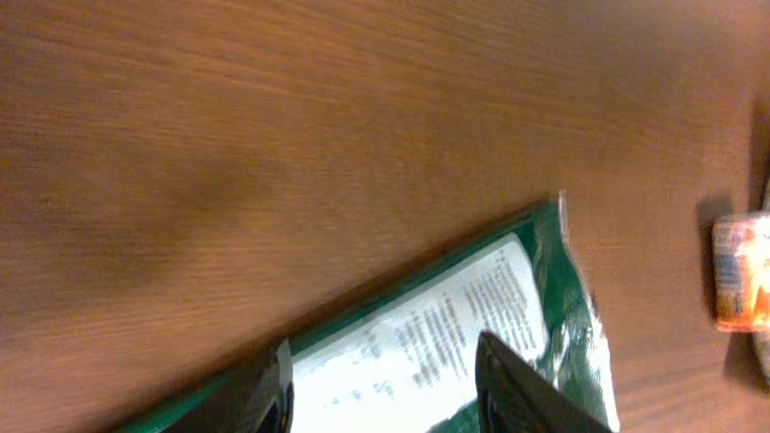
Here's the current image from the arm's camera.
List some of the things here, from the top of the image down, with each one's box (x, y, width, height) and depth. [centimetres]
green plastic packet: [122, 198, 498, 235], 13.8 cm
orange and white object: [713, 213, 57, 119], 26.0 cm

